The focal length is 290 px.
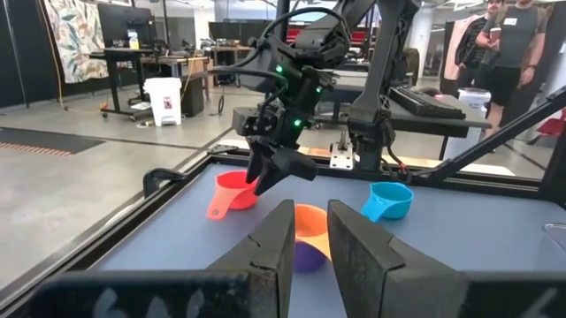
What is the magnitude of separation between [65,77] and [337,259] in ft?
20.006

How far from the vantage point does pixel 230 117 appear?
4.382 metres

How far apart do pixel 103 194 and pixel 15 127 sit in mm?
2491

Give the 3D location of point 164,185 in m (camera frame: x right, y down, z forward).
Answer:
(-0.229, 0.046, 0.540)

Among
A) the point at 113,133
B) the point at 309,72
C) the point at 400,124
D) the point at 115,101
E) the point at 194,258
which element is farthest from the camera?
the point at 115,101

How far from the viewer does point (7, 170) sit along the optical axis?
2.489 meters

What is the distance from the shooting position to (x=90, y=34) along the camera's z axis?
508.9 cm

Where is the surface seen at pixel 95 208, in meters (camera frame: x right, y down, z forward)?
(-1.351, 0.337, 2.015)

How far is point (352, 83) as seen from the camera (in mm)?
1021

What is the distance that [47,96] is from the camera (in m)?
4.523

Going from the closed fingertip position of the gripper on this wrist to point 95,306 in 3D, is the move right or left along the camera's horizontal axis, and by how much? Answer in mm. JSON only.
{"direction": "left", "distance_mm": 34}

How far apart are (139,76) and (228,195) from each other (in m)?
4.140

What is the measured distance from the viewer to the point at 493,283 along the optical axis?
35 millimetres

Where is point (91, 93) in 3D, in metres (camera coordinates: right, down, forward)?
(-3.618, -1.275, 5.295)

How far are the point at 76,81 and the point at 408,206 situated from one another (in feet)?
19.796

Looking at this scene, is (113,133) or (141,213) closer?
(141,213)

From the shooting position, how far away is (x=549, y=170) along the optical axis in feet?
1.826

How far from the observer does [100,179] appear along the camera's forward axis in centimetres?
242.5

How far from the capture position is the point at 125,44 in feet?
12.195

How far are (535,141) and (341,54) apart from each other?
4.380 m

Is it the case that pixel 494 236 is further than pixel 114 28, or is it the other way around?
pixel 114 28

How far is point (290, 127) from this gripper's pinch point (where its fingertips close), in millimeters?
335

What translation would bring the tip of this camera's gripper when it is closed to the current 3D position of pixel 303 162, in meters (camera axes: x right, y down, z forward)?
(0.015, -0.018, 0.290)

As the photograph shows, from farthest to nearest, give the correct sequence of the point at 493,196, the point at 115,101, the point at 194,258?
the point at 115,101
the point at 493,196
the point at 194,258

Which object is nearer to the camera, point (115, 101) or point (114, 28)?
point (114, 28)

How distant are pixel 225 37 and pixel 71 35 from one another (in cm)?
253.1

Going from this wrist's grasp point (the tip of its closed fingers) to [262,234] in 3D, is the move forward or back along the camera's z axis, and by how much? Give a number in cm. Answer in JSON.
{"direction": "back", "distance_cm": 3.5}
